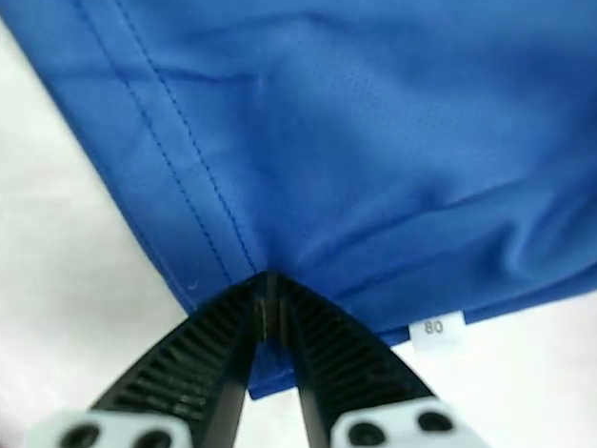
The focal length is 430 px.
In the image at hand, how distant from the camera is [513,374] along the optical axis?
0.444ft

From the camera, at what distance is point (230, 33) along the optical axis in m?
0.099

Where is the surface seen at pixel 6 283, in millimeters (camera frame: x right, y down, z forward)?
(-83, 17, 122)

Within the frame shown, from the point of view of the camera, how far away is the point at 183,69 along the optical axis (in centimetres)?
10.2

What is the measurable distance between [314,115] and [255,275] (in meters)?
0.046

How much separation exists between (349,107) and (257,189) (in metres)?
0.032

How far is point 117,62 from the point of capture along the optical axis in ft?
0.332

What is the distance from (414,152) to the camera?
0.363ft

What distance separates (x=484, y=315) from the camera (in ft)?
0.402

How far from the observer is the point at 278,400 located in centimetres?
14.0

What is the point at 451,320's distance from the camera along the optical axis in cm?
12.4

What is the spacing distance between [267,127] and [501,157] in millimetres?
62

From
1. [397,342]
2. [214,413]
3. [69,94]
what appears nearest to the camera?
[214,413]

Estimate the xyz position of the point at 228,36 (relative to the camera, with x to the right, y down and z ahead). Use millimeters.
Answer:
(-16, -43, 99)

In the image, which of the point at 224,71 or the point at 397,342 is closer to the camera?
the point at 224,71

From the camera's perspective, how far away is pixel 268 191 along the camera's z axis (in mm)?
115

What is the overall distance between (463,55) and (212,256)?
0.269 ft

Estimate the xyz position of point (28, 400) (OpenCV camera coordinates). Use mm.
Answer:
(-88, 57, 139)

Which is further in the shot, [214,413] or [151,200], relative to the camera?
[151,200]

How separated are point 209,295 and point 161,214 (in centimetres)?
2.7

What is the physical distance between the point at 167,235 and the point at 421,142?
71 millimetres

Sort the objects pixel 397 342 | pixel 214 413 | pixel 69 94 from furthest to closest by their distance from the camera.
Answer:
pixel 397 342, pixel 69 94, pixel 214 413
